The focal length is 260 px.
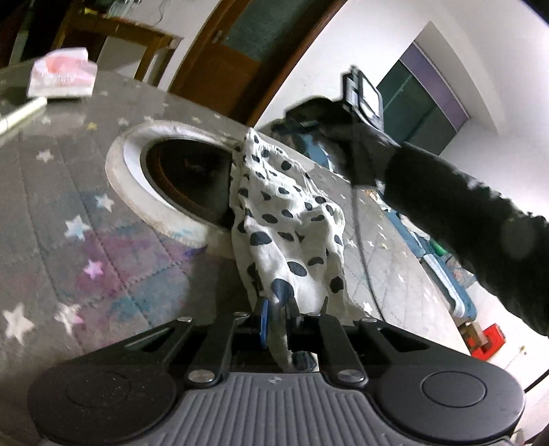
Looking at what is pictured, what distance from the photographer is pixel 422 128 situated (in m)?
3.07

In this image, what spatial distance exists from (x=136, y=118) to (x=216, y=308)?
13.64 inches

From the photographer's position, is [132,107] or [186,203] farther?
[132,107]

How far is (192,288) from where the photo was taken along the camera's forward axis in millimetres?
197

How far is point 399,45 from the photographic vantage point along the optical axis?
5.629ft

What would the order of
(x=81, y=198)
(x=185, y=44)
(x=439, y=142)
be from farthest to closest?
(x=439, y=142)
(x=185, y=44)
(x=81, y=198)

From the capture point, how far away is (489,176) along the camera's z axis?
2533 mm

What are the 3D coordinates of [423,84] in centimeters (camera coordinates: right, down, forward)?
(200.0, -215.1, 255.6)

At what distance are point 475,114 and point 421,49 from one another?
1374 millimetres

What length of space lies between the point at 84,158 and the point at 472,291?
137.84 inches

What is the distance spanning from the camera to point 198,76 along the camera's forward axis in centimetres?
194.1

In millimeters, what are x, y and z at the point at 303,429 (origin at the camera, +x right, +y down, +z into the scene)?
(6, 40, 44)

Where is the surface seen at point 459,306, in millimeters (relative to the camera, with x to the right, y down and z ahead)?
(1815, 640, 2008)

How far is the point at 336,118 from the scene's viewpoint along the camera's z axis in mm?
328

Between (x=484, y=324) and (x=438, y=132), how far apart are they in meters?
2.84

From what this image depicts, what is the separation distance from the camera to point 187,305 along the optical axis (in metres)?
0.18

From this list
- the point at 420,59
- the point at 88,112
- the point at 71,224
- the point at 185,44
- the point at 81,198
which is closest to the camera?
the point at 71,224

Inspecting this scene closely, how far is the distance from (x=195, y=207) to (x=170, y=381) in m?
0.24

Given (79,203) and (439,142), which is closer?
(79,203)

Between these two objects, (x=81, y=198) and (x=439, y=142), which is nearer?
(x=81, y=198)

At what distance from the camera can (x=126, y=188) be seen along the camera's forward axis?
0.746 feet

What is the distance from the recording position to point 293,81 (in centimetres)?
195.6

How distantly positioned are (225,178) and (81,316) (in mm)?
283
